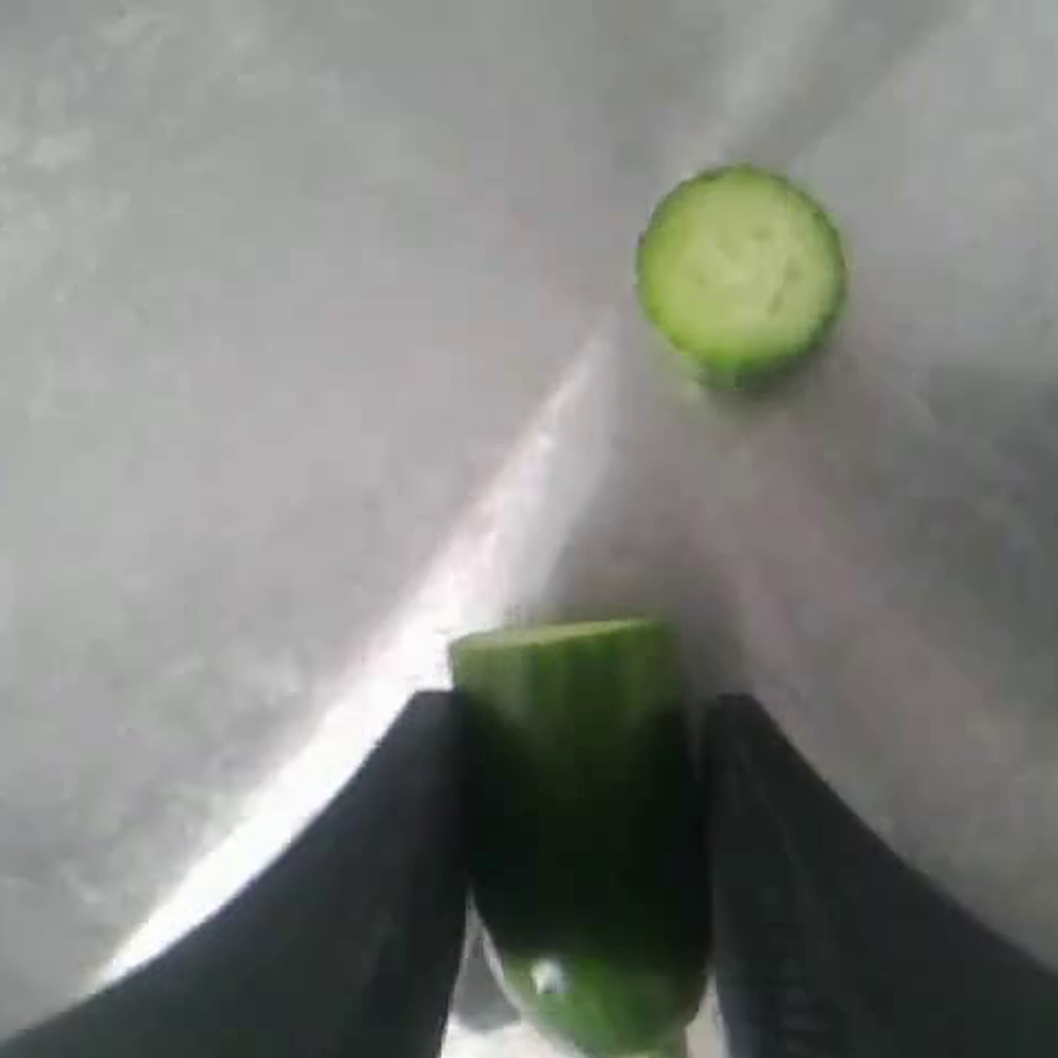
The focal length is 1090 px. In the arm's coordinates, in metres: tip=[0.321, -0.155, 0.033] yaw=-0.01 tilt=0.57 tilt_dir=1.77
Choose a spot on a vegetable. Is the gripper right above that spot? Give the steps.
Vegetable: pixel (575, 757)
Where the gripper would land: (586, 774)
Offset right in the image ≈ 0.001 m
Offset up in the image ≈ 0.002 m
Image right, in the arm's axes = (cos(yaw), sin(yaw)) = (cos(-0.01), sin(-0.01)) = (1.000, -0.010)
Image up, in the arm's axes = (-sin(yaw), cos(yaw)) = (0.010, 1.000)
Move = offset right · image right + offset up · image up = 0.001 · (1.000, -0.010) + 0.002 · (0.010, 1.000) = (0.001, 0.002) m
Goal = tip + move = (0.321, -0.155) + (0.001, 0.002) = (0.322, -0.153) m
Length of the move = √(0.001² + 0.002²) = 0.002 m
Lined up (within 0.02 m)? 0.002 < 0.02, so yes
